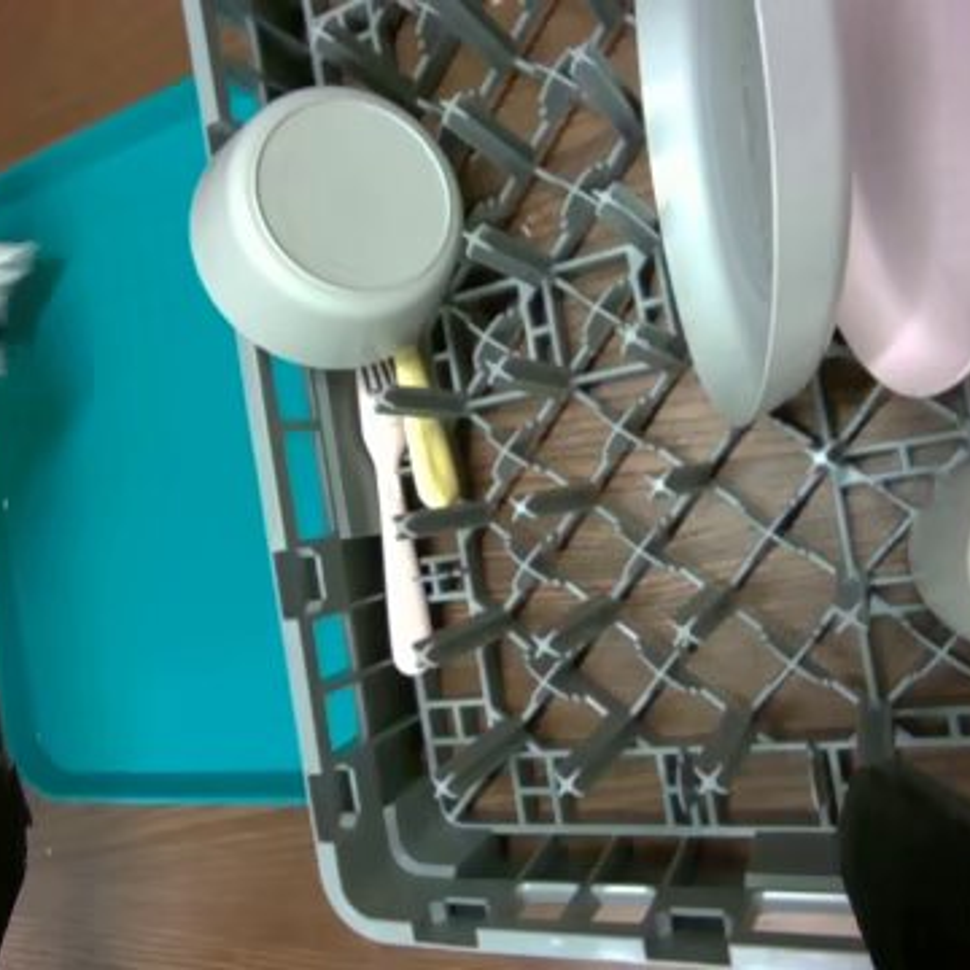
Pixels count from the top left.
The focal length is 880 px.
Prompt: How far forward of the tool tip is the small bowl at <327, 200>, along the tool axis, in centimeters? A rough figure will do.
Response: 29 centimeters

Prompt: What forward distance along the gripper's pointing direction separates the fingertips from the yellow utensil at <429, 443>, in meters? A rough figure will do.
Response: 0.31 meters

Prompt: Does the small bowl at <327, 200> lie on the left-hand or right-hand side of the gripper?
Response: left

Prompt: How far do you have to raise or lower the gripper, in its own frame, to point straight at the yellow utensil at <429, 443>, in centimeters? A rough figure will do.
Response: down 8 centimeters

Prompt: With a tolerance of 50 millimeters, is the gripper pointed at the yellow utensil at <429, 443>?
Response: no

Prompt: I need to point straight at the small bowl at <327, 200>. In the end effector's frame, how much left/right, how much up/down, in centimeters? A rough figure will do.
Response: left 4 centimeters / up 3 centimeters

